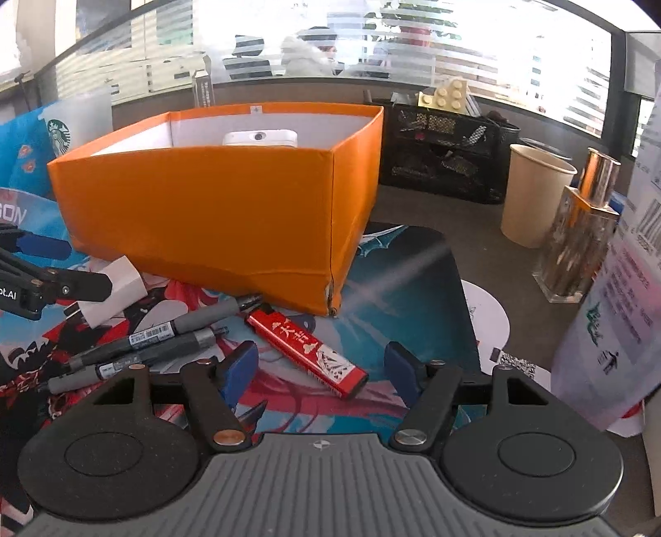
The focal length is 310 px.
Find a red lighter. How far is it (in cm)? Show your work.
Location: (306, 343)
Edge pixels: (296, 363), (315, 337)
Apparent span = √((315 − 296)² + (363 − 337)²) = 32 px
True span ≈ 1.8 cm
Distance from the camera = focal length × true span / apparent span = 310 × 1.8 / 32 = 17.4 cm
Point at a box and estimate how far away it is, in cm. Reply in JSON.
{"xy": [215, 203], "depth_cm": 16.1}
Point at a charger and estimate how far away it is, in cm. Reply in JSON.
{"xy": [120, 289], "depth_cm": 18.5}
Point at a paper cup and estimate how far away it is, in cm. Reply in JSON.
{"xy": [535, 194], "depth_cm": 23.5}
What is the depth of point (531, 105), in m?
0.332
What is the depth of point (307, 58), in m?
0.399
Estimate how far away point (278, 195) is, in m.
0.148
